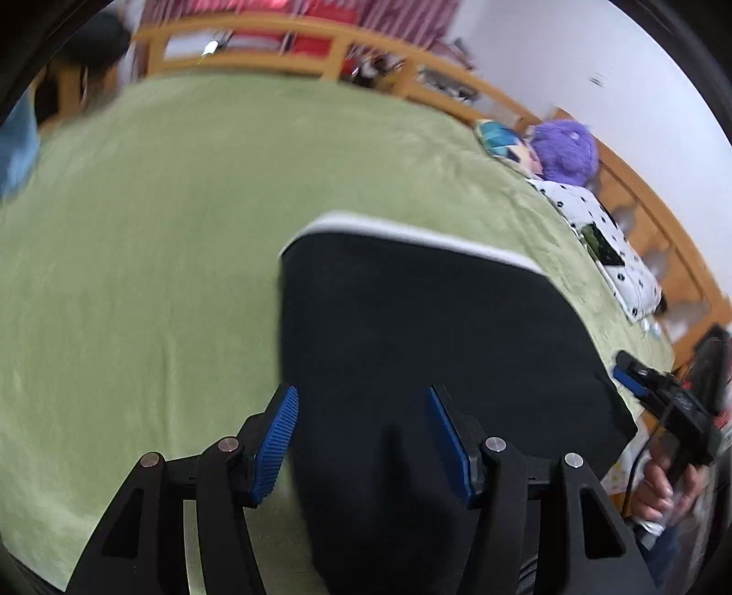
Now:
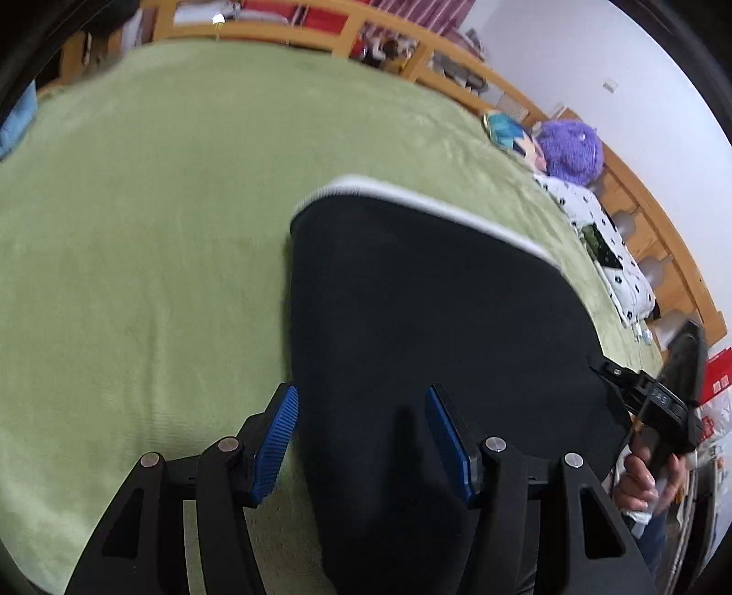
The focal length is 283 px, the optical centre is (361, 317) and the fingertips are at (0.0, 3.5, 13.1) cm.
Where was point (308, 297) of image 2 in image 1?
[296, 326]
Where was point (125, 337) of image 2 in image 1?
[139, 366]
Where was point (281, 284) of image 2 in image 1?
[275, 315]
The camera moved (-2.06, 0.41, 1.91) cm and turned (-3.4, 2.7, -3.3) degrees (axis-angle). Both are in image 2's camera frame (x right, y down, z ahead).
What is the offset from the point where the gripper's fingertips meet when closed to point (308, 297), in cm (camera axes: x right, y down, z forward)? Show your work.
Match in image 1: (296, 326)
Lens distortion: small
Without the rotation = (296, 326) rotated by (3.4, -2.7, 3.3) degrees = (282, 305)
Shift in x = 282 - 308 = -26 px
Pixels from centre = 282 - 361 = -79 px
Depth = (focal length * move right - pixels from centre * move ahead) / shift = (283 * (-2.06) - (-79) * 1.91) / (-26) = (-582.98 - (-150.89)) / (-26) = -432.09 / (-26) = 16.6 cm
Right of the camera = (x - centre x) * depth / focal length = (308 - 361) * 16.6 / 283 = -3.1 cm
Down from the camera = (y - centre y) * depth / focal length = (297 - 317) * 16.6 / 283 = -1.2 cm
From the fingertips = (right, down, depth) - fingertips = (-3.1, -1.2, 16.6) - (0.0, 3.5, 13.1) = (-3.1, -4.7, 3.5) cm
Between the fingers? no
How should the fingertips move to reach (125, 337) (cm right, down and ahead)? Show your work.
Match in image 1: (139, 366)
Lens distortion: too large to triangulate
Depth by eye: about 12.9 cm
Right of the camera: about -14.7 cm
Down from the camera: about 1.2 cm
From the fingertips = (right, down, depth) - fingertips = (-14.7, 1.2, 12.9) - (0.0, 3.5, 13.1) = (-14.7, -2.3, -0.2) cm
Between the fingers? no
